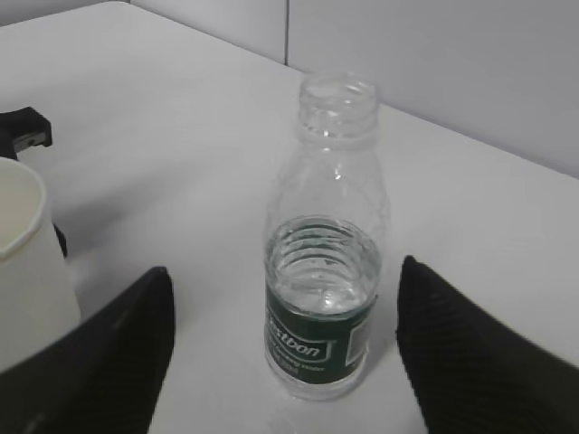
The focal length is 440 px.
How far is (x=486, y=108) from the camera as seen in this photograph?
1.504 ft

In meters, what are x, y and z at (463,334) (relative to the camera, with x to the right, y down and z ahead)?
(0.032, 0.025, 0.084)

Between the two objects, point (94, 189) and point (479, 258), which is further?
point (94, 189)

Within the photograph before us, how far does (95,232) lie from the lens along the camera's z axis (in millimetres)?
349

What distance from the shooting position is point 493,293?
30.9cm

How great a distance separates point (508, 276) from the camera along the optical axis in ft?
1.055

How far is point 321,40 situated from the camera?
1.830 feet

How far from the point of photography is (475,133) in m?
0.480

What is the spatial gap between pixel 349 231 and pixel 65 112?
421 millimetres

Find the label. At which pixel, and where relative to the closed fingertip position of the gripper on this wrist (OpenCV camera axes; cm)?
[318,330], offset (1.3, 3.3, 7.8)

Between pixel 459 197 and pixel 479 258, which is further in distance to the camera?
pixel 459 197

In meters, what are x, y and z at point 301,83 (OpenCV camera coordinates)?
(0.013, -0.147, 0.560)

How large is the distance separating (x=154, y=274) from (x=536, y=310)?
277 mm

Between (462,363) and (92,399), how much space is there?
0.065 metres

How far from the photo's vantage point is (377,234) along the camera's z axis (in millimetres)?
354

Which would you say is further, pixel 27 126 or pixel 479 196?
pixel 479 196

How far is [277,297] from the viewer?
20.4 centimetres

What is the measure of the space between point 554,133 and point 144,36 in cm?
58.0
